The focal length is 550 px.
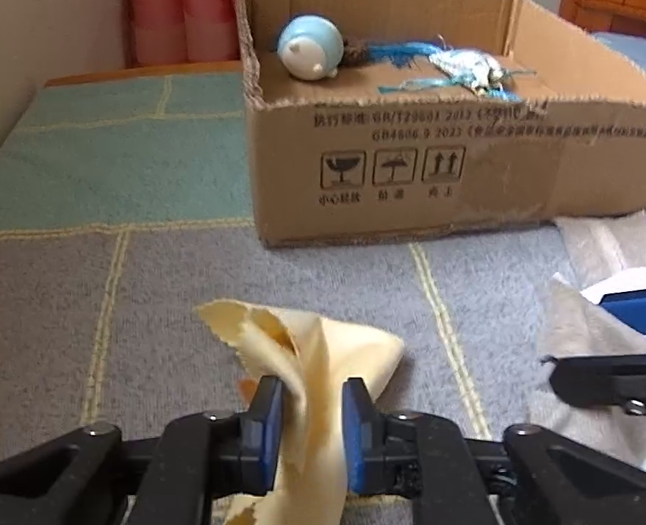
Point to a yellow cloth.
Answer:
[356, 348]

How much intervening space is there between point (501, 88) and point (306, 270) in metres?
0.221

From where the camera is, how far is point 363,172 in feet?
0.795

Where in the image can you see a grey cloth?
(558, 309)

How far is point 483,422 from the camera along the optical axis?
7.71 inches

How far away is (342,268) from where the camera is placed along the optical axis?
0.842 ft

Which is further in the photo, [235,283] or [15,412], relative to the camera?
[235,283]

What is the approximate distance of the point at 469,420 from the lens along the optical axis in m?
0.196

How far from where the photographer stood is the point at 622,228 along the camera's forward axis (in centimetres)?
26.8

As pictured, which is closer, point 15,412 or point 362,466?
point 362,466

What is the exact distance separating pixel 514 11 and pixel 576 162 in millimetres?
252

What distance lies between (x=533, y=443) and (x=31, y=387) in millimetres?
189

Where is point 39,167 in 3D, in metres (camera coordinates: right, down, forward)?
(-0.182, -0.061, 0.316)

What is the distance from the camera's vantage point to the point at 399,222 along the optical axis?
0.267m

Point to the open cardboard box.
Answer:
(466, 164)

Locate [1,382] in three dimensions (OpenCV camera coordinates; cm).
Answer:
(-13.3, 5.0, 19.5)

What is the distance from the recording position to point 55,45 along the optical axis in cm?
46.1

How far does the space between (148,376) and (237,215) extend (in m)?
0.108

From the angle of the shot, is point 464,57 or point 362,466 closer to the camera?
point 362,466

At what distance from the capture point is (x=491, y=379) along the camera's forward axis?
21.1 centimetres

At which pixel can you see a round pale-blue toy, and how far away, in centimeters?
(311, 50), 35.7 centimeters
